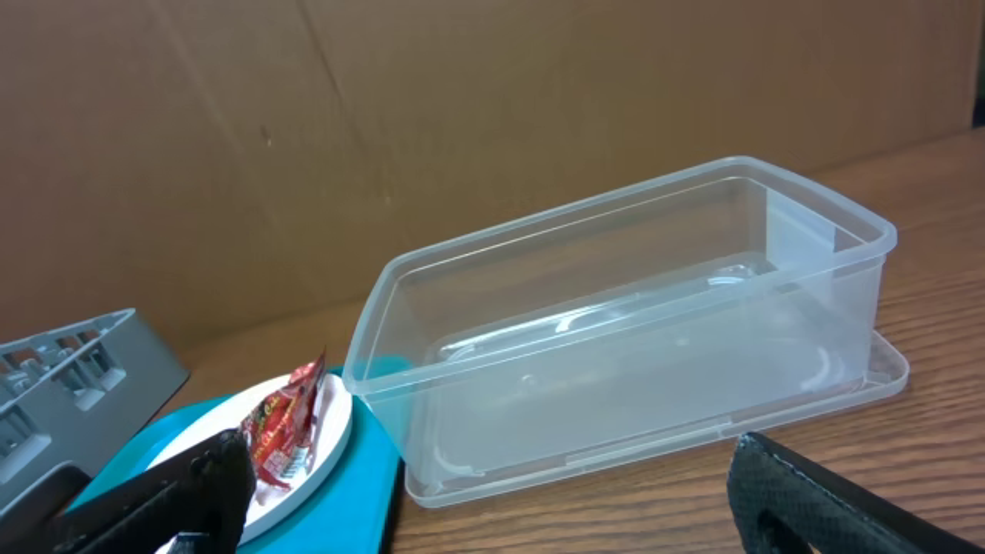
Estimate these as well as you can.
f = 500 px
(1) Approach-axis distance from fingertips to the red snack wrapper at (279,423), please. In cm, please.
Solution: 22.9
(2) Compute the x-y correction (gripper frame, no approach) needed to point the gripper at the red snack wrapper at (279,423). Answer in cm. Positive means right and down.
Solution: -16.3, 19.3
